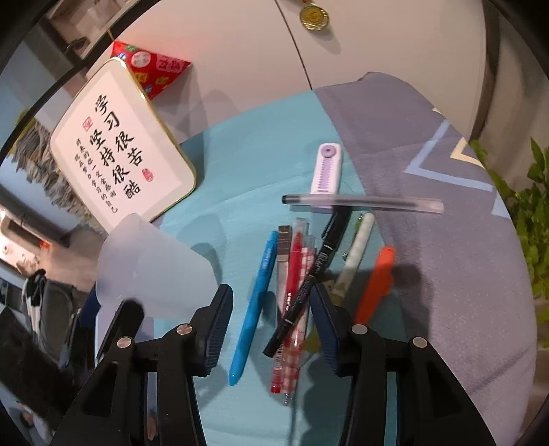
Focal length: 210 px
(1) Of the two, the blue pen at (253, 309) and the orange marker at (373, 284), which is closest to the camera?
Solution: The orange marker
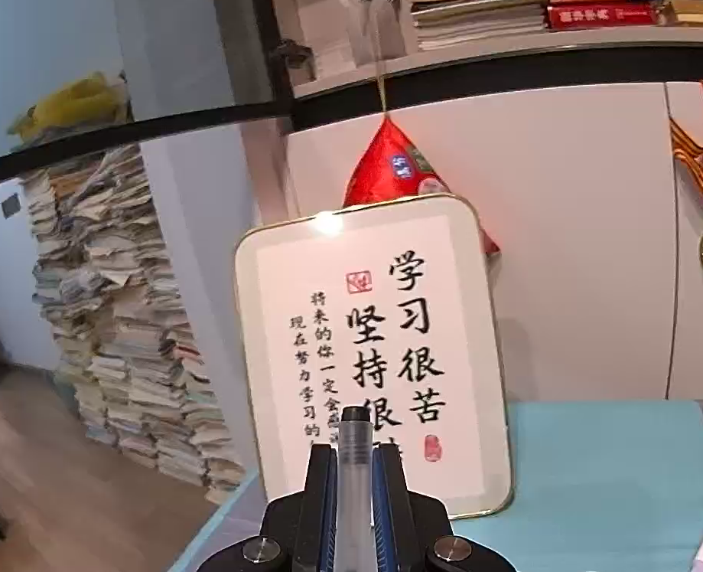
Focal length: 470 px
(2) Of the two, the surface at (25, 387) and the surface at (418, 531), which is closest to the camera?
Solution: The surface at (418, 531)
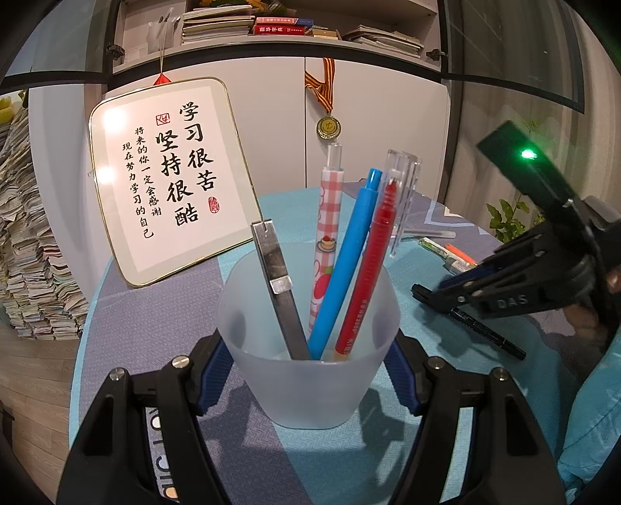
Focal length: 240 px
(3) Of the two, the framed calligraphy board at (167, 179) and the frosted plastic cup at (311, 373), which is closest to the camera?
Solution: The frosted plastic cup
